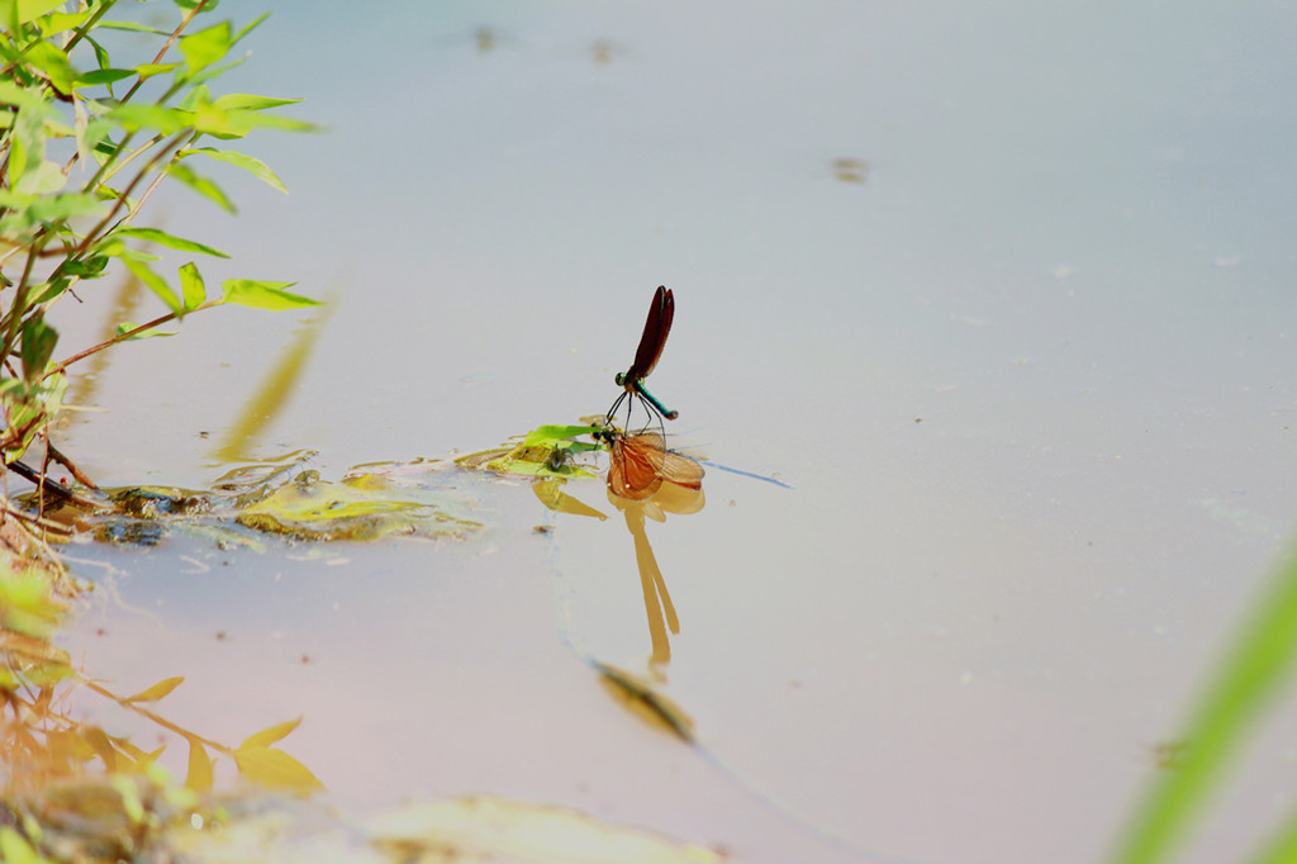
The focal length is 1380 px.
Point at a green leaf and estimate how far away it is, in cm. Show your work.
Pixel: (170, 241)
Edges: (118, 229), (228, 256)
Apparent span = √((228 − 118)² + (256 − 229)²) = 113 px
Physical span ≈ 3.5 cm
Depth = focal length × physical span / apparent span = 1380 × 3.5 / 113 = 42.7 cm
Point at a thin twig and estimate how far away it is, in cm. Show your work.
Pixel: (124, 336)
Edges: (42, 376), (218, 300)
Apparent span = √((218 − 42)² + (376 − 300)²) = 192 px
Physical span ≈ 6.6 cm
Depth = focal length × physical span / apparent span = 1380 × 6.6 / 192 = 47.4 cm
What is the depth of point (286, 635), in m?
0.476
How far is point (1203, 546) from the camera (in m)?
0.542
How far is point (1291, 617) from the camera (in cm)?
24.9
